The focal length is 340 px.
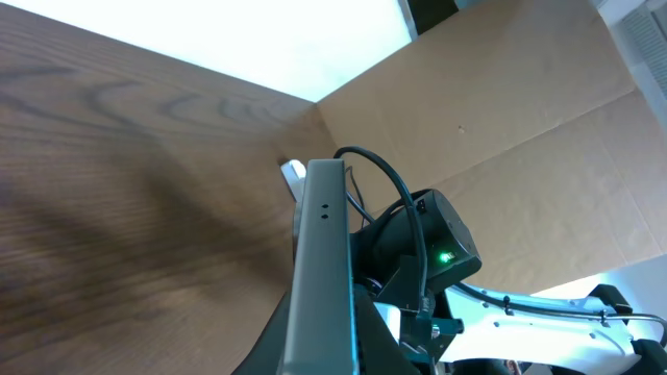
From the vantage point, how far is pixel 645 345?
11.82 inches

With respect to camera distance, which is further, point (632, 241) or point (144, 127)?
point (632, 241)

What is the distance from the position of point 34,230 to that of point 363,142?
883 millimetres

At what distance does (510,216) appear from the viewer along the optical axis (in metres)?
0.938

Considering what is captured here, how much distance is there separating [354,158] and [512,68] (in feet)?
1.664

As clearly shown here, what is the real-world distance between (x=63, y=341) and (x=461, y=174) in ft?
3.056

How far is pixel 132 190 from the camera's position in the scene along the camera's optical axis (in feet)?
1.224

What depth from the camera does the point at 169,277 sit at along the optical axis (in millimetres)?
365

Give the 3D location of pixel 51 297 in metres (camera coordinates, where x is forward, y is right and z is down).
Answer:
(0.265, -0.225, 0.086)

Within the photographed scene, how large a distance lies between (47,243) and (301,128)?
27.33 inches

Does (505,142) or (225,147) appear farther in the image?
(505,142)

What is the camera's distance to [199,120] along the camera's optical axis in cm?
53.8

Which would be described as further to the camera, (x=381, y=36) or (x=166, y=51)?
(x=381, y=36)

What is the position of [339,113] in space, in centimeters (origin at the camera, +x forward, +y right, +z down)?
(109.1, 1.0, -24.2)

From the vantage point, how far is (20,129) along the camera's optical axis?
0.980 feet

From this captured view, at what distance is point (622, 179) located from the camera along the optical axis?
2.764 ft

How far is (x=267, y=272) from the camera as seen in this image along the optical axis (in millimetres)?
519
